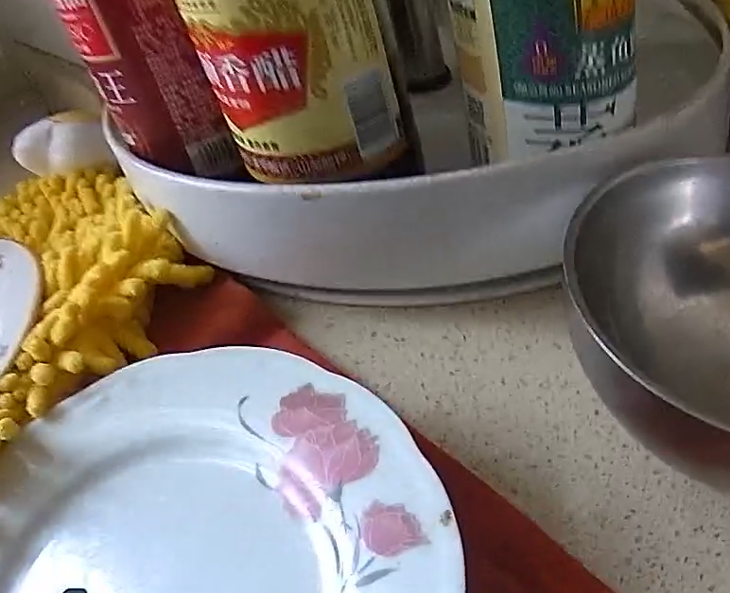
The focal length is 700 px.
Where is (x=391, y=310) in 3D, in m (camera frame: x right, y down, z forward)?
(0.009, 0.005, 0.247)

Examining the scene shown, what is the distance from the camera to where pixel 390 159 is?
23.1 cm

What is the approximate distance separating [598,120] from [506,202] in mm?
39

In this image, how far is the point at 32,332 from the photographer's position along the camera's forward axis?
0.234 meters

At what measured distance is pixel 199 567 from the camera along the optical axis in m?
0.174

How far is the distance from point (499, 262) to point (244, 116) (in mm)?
92

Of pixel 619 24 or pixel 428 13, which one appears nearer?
pixel 619 24

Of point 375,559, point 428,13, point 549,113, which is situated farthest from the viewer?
point 428,13

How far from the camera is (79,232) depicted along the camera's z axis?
28.6cm

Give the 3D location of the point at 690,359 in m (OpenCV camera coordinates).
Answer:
(0.092, 0.014, 0.183)

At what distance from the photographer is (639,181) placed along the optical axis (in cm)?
20.1

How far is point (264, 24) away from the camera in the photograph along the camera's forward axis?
0.617ft

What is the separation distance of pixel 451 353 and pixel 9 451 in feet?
0.488

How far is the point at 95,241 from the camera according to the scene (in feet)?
0.864

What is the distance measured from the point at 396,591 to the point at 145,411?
0.338ft

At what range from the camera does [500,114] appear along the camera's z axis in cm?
21.0

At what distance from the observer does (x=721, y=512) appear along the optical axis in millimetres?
170

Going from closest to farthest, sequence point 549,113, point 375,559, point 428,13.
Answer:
point 375,559 → point 549,113 → point 428,13

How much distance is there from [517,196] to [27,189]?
26.2 cm

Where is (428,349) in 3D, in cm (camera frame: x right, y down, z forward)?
(2.1, 1.7, 23.2)

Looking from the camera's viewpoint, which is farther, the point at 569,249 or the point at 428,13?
the point at 428,13

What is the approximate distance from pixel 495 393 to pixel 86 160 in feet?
0.785

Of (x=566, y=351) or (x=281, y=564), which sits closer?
(x=281, y=564)
